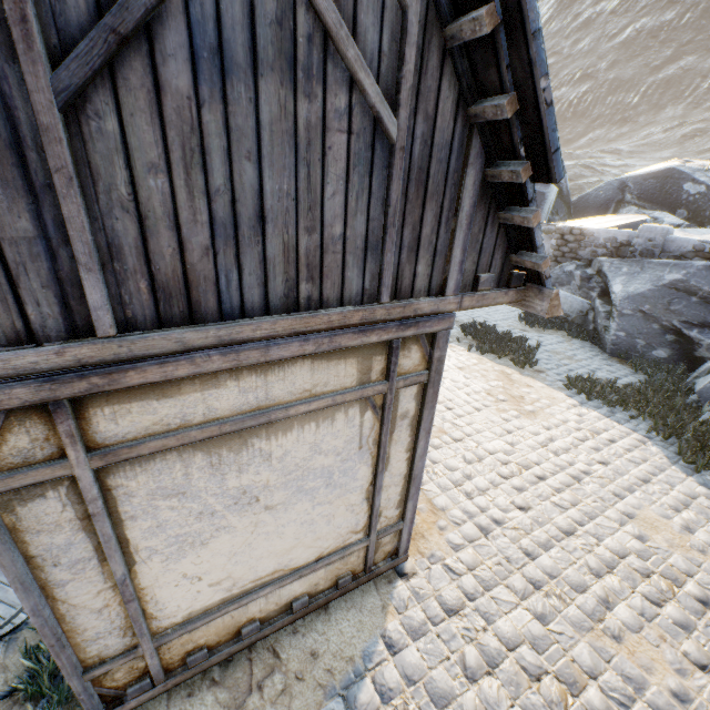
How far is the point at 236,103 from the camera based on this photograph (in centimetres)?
161

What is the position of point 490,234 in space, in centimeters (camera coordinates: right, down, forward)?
(104, -92, 272)

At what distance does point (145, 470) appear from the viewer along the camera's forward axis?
2096 mm

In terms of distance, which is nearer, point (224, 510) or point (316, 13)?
point (316, 13)

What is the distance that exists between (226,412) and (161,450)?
410 millimetres

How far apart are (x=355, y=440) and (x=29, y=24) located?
2718mm

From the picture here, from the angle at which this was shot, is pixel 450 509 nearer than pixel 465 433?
Yes

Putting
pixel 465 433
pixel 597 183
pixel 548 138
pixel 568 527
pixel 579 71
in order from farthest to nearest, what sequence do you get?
1. pixel 579 71
2. pixel 597 183
3. pixel 465 433
4. pixel 568 527
5. pixel 548 138

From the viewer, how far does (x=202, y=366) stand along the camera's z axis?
76.8 inches

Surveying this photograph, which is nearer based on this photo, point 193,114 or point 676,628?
point 193,114

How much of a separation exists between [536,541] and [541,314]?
3069 mm

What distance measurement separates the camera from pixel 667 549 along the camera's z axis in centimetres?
442

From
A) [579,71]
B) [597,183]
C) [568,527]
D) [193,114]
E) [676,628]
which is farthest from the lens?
[579,71]

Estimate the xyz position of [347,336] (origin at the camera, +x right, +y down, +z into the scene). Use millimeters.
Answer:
(-48, -121, 2354)

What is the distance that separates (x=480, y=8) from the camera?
1751 millimetres

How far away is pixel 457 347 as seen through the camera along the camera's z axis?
31.5 ft

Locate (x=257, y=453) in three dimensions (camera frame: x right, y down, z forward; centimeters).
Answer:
(-67, 68, 245)

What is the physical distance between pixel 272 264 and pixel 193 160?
23.5 inches

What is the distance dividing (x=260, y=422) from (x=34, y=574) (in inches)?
58.4

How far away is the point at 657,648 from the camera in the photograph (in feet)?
11.3

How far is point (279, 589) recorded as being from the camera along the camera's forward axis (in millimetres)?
3207

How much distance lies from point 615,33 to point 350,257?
10470 centimetres

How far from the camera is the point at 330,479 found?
115 inches
